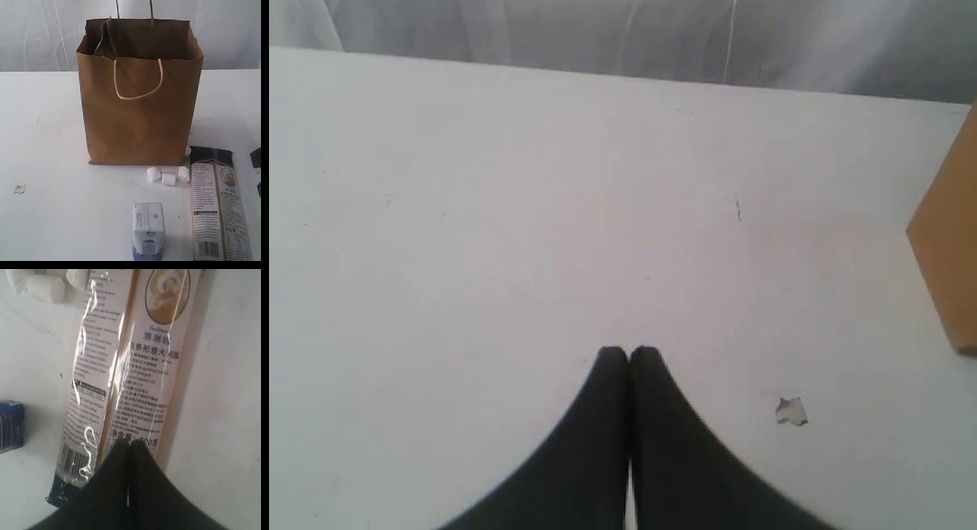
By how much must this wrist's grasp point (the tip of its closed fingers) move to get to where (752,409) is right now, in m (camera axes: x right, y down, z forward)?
(0.086, 0.081, 0.247)

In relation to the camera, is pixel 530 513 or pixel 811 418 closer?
pixel 530 513

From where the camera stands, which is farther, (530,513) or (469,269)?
(469,269)

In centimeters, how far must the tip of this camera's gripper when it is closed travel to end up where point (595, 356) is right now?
27.5

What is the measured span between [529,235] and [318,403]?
203mm

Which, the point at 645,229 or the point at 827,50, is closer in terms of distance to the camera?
the point at 645,229

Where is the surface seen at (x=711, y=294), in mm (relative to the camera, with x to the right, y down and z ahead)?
(72, 44, 443)

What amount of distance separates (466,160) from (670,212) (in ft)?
0.715

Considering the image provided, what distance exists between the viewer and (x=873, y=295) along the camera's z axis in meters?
0.454

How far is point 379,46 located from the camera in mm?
842

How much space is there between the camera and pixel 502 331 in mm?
399

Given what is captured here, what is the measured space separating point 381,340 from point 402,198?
0.546ft

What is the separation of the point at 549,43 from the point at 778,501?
834 millimetres

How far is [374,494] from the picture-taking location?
0.308 m

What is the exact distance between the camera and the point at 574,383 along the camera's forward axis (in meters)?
0.370

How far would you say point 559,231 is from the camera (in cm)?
48.8

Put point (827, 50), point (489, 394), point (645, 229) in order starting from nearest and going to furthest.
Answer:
point (489, 394)
point (645, 229)
point (827, 50)

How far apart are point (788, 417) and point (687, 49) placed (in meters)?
0.603

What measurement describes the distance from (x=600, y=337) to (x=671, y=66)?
0.554m

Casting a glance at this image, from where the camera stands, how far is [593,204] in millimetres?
520

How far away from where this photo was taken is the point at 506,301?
421 millimetres

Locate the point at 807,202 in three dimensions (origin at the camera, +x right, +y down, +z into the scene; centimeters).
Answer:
(18.4, -3.8, 54.6)

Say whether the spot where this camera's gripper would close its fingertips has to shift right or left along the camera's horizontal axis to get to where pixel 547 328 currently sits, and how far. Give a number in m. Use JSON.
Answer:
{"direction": "left", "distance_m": 0.057}

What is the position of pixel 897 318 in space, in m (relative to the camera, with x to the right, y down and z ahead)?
(0.219, 0.062, 0.438)

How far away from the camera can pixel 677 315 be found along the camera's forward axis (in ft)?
1.389

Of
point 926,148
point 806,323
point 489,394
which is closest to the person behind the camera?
point 489,394

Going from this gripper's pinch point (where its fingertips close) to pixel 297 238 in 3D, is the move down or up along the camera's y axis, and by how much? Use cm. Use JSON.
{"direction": "up", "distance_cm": 3.3}
